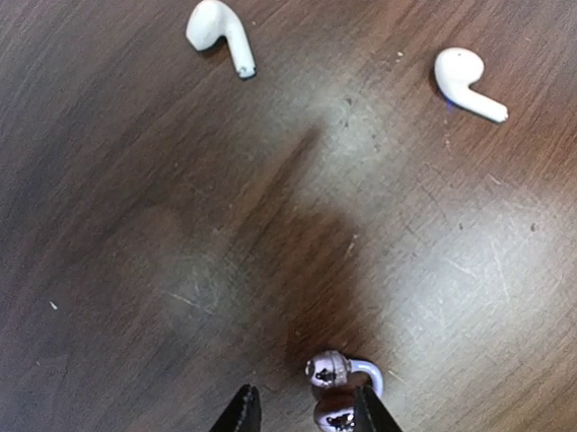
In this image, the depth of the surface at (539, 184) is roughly 10.2 centimeters.
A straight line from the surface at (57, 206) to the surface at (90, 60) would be 6.2 centimeters long.
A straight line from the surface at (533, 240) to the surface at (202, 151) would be 12.4 centimeters long.
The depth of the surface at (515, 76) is 10.0 centimeters.
